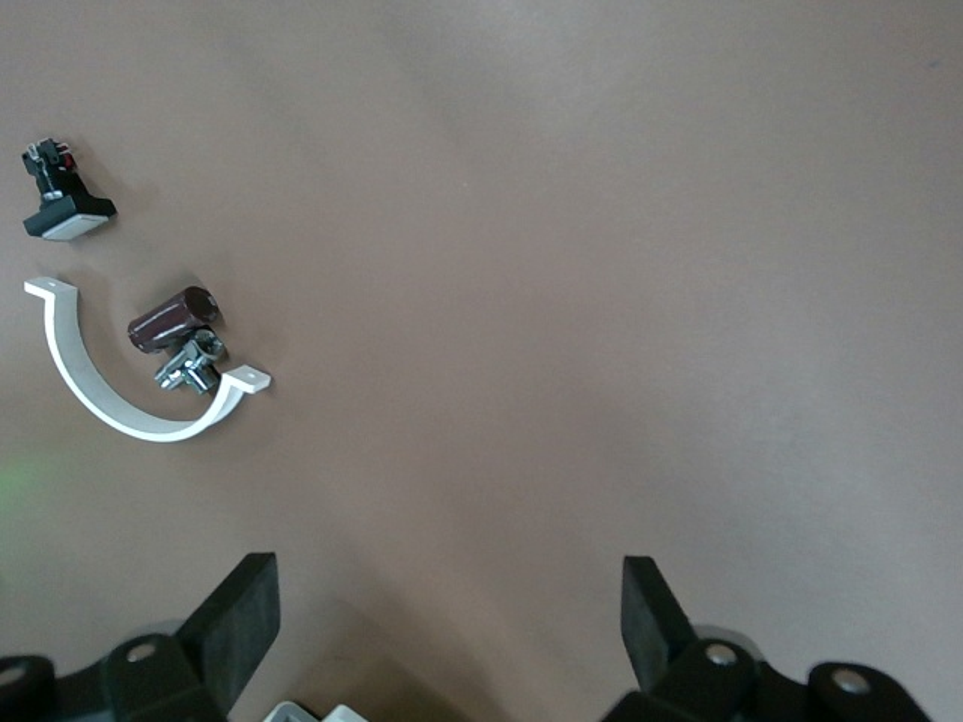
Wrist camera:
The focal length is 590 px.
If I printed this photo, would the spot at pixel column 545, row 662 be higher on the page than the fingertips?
no
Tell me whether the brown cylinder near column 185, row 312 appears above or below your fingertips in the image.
above
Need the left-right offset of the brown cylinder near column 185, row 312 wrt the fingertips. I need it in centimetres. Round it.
20 cm left
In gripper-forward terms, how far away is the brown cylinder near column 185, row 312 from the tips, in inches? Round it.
10 in
